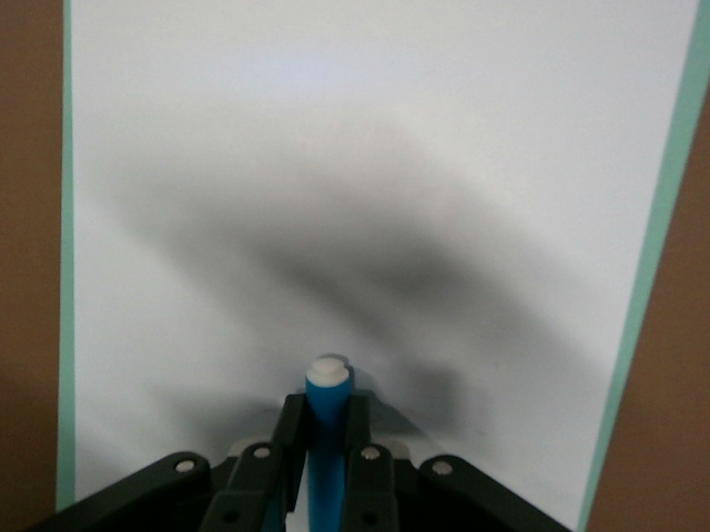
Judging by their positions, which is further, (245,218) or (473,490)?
(245,218)

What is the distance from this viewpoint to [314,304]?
164 mm

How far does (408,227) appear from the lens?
0.156 metres

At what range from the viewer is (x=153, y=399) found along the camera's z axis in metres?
0.175

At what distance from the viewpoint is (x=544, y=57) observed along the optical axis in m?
0.144

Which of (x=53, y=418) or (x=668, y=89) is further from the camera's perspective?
(x=53, y=418)

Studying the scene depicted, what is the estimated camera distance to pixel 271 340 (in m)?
0.167

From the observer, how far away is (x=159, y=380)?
0.569ft

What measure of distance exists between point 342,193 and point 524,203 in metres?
0.065

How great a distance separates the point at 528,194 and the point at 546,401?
80 mm

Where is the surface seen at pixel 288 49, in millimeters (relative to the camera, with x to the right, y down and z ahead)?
(-24, -76, 149)

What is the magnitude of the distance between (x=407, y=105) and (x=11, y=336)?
0.184m

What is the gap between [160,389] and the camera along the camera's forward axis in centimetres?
17.4

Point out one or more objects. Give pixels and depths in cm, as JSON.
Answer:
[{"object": "blue marker", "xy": [328, 428], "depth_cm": 15.3}]

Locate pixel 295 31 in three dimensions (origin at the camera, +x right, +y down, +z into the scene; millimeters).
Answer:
(-21, -82, 148)

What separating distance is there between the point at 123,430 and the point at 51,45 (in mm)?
152

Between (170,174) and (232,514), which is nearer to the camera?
(232,514)

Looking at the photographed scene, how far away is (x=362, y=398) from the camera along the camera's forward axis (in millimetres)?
155
